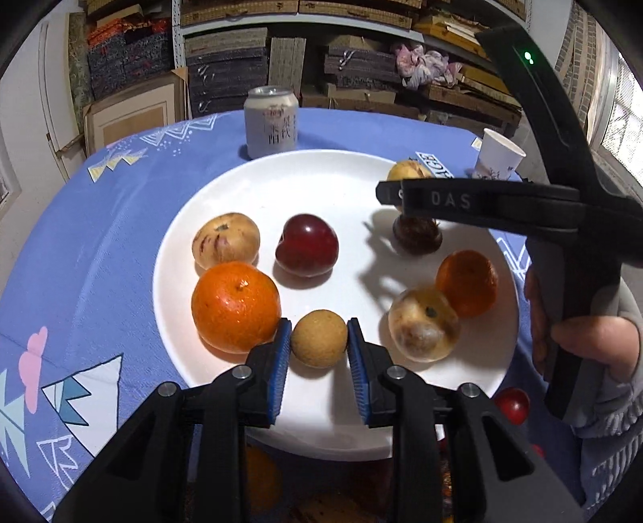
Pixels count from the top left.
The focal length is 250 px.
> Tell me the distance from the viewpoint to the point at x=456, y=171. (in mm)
319 mm
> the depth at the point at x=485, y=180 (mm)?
74 mm
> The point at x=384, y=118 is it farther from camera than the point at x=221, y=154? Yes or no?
Yes
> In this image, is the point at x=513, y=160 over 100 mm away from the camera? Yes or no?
Yes
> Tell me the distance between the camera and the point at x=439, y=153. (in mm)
355 mm
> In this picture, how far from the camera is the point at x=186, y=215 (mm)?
163 mm
